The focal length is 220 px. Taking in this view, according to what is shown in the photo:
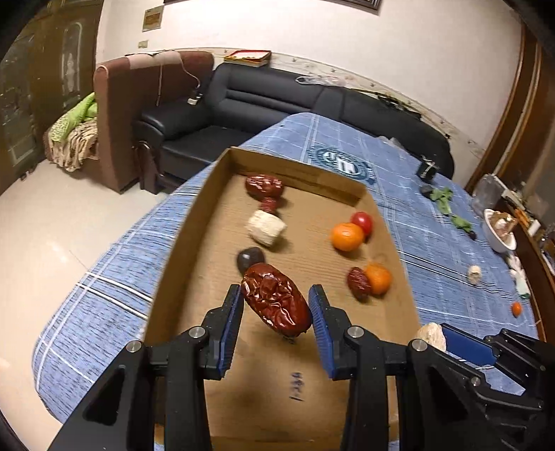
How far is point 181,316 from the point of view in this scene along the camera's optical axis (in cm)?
14.1

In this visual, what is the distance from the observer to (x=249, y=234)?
217mm

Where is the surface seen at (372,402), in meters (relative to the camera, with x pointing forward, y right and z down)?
(0.042, 0.027, 0.050)

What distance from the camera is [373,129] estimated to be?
3.853 feet

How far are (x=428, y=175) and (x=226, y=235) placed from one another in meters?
0.581

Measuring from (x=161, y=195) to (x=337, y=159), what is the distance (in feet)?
4.199

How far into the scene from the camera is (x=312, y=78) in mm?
1163

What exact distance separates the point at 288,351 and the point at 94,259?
4.104ft

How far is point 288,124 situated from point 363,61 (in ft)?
4.008

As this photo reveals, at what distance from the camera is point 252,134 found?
133.3 centimetres

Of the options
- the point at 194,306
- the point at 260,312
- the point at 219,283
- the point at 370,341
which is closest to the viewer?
the point at 370,341

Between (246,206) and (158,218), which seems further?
(246,206)

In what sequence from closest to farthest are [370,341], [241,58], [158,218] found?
[370,341], [158,218], [241,58]

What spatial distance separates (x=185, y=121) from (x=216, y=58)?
78.5cm

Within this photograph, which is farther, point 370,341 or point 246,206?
point 246,206

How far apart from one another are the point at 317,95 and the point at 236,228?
4.250 ft

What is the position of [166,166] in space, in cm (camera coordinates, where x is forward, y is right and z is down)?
(111.1, -63.9, -34.8)

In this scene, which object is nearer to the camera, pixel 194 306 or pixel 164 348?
pixel 164 348

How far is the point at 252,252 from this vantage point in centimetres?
17.6

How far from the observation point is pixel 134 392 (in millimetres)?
41

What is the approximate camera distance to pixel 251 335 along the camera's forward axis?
0.145 meters

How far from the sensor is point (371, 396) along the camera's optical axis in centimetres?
4.4

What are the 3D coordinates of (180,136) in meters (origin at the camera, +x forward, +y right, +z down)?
(1.130, -0.578, -0.533)
